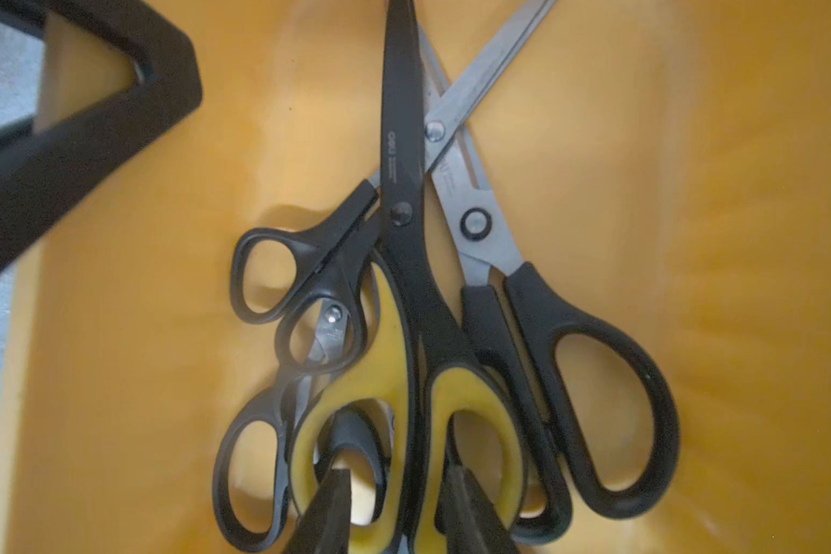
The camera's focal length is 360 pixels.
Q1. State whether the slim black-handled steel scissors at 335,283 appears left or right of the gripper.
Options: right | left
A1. left

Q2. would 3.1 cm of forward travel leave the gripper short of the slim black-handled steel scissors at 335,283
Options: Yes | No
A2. Yes

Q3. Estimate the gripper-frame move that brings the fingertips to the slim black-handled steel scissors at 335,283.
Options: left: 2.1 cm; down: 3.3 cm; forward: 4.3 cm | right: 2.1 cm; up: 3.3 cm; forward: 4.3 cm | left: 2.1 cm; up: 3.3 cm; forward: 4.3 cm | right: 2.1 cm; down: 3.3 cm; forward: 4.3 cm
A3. left: 2.1 cm; up: 3.3 cm; forward: 4.3 cm

